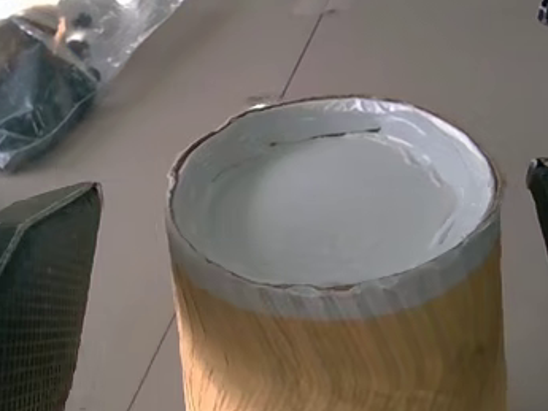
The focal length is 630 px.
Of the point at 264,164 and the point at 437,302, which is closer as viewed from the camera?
the point at 437,302

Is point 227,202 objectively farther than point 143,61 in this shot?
No

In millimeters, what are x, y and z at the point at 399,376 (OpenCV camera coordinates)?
(18, 24, 90)

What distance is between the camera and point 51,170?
1.447ft

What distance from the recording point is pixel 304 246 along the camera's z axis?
92 mm

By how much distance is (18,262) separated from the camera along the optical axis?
2.74 inches

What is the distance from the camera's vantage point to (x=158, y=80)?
1.767 ft

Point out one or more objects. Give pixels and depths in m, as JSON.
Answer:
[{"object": "top cup", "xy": [335, 319], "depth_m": 0.085}]

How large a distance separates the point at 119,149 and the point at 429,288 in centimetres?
39.5

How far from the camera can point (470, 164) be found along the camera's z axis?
99 mm

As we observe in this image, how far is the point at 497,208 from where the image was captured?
0.091 metres

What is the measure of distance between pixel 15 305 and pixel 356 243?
4.6cm

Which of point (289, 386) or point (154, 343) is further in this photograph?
point (154, 343)

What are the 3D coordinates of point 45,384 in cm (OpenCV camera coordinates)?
(-2.8, 2.2, 7.7)

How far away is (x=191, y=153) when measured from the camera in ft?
0.366

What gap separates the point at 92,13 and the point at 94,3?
0.019m

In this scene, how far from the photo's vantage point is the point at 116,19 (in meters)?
0.582

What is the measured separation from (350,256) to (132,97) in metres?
0.460
